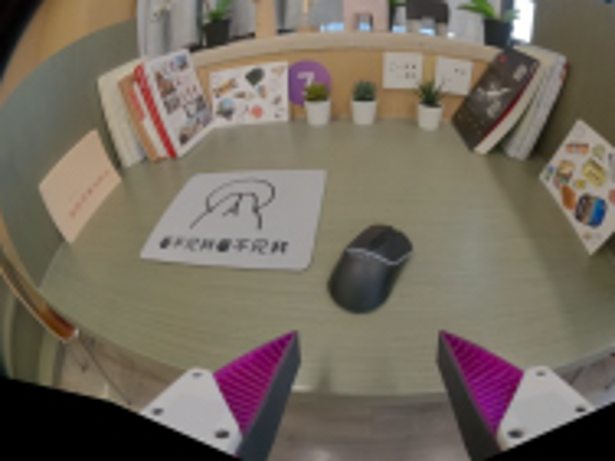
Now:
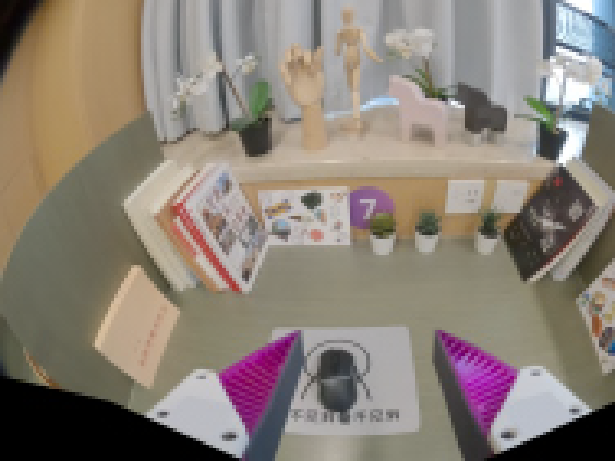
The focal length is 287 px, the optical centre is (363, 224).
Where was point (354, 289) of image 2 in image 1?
[280, 146]
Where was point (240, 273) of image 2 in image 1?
[177, 134]
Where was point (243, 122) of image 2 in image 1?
[208, 20]
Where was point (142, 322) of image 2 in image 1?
[84, 176]
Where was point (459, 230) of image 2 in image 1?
[402, 111]
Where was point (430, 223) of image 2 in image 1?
[364, 90]
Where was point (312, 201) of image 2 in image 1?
[255, 77]
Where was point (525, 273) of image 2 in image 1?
[472, 143]
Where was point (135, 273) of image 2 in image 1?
[91, 135]
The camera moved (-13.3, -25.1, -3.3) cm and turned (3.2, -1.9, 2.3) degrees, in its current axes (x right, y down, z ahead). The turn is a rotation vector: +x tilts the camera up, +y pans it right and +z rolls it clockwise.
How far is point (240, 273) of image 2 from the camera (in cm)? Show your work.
Same point in image 1: (177, 134)
Lens distortion: too large to triangulate
Depth ≈ 55.6 cm
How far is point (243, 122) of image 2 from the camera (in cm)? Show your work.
Same point in image 1: (208, 20)
Lens distortion: too large to triangulate
Depth ≈ 55.6 cm
